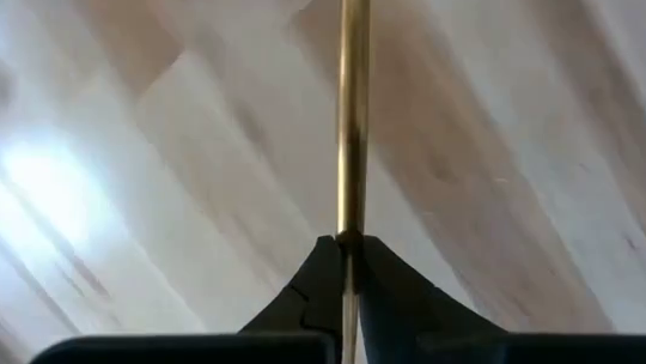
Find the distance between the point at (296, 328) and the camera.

Estimated at 5.8 cm.

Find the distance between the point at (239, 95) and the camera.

Estimated at 14.0 cm.

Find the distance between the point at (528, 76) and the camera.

Estimated at 11.6 cm.

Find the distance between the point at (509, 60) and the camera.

Estimated at 11.5 cm.

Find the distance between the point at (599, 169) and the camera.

Estimated at 12.0 cm.

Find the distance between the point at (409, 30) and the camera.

Estimated at 12.0 cm.

